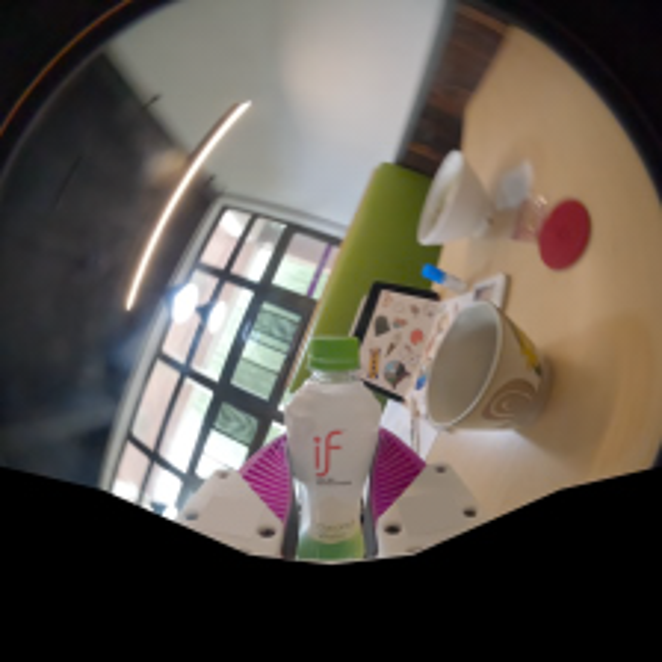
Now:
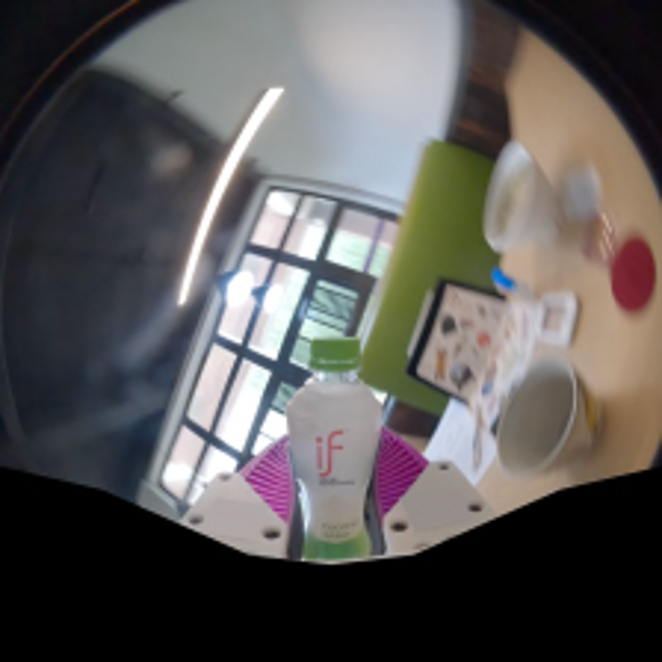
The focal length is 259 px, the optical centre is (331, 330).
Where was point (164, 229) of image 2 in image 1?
[120, 237]
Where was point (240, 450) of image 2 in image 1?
[184, 471]
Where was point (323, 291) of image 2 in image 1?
[268, 313]
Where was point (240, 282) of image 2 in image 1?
[186, 295]
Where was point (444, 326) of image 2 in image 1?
[377, 326]
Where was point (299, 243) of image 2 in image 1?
[247, 265]
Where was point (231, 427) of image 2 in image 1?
[175, 447]
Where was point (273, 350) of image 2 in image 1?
[215, 371]
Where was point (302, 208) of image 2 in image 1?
[253, 230]
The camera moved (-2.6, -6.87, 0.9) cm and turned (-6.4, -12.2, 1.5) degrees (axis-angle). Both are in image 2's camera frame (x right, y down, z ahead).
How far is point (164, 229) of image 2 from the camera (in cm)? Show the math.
Match in image 1: (120, 237)
Lens distortion: too large to triangulate
Depth ≈ 222.2 cm
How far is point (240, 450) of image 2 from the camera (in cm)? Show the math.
Match in image 1: (184, 471)
Lens distortion: too large to triangulate
Depth ≈ 306.3 cm
